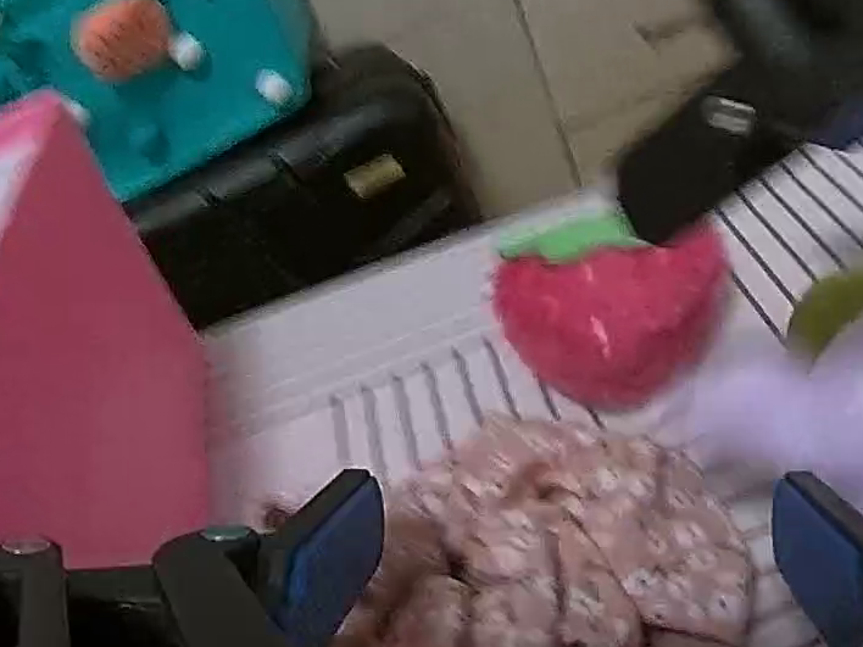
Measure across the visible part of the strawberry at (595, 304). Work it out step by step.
Physical span ≈ 6.4 cm
Opposite edges: (491, 281), (719, 332)
Apparent span = √((719 − 491)² + (332 − 281)²) = 234 px
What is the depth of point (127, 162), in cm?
75.2
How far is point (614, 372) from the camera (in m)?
0.222
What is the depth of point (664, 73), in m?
1.086
